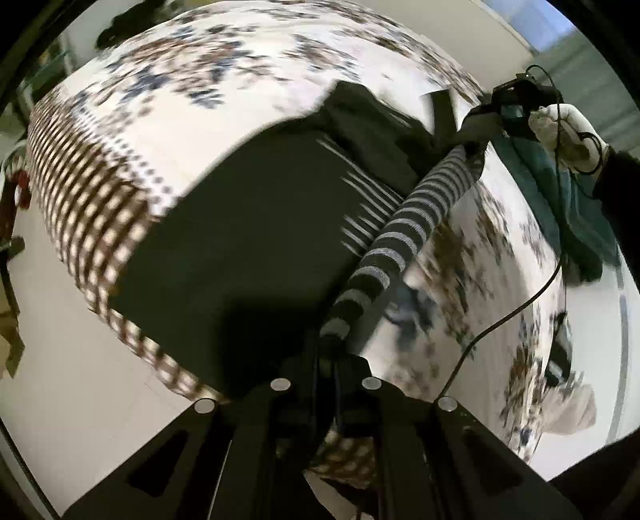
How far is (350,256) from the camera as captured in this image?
11.47 inches

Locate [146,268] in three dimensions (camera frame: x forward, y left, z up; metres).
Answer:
(0.209, 0.185, 0.003)

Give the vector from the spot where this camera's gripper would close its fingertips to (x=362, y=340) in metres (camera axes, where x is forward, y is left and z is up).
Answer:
(0.147, -0.047, -0.046)

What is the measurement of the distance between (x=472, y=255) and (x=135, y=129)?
602 mm

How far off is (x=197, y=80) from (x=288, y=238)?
345mm

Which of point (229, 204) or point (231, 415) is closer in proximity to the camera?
point (231, 415)

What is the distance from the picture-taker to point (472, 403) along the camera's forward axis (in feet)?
1.05

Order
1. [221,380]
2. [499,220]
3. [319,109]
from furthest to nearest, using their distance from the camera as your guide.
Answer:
1. [499,220]
2. [319,109]
3. [221,380]

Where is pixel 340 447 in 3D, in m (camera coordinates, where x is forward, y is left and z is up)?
(0.237, -0.021, -0.211)

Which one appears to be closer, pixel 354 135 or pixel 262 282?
pixel 262 282

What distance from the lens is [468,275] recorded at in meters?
0.38

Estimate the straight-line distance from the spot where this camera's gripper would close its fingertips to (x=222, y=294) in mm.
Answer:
143

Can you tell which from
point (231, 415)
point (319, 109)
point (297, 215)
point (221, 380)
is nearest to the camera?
point (231, 415)

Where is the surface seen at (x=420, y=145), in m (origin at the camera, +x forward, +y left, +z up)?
(0.404, -0.190, 0.245)

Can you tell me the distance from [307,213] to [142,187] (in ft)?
0.69

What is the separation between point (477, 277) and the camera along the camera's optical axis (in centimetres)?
38.8

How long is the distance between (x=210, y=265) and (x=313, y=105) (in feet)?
1.05

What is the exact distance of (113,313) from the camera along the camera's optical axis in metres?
0.19

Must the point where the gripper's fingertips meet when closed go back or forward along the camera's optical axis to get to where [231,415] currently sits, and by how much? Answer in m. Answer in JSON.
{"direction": "back", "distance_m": 0.064}

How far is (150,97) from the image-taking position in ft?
0.81

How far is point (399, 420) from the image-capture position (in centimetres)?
6.1

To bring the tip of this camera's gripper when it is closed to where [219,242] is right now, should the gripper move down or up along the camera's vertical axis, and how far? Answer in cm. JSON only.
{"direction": "up", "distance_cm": 6.5}

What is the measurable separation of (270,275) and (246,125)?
0.22m

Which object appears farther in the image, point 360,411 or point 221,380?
point 221,380

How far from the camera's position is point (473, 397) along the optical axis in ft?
1.06

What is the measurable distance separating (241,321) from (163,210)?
0.15 m

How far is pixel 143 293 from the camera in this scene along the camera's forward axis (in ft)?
0.68
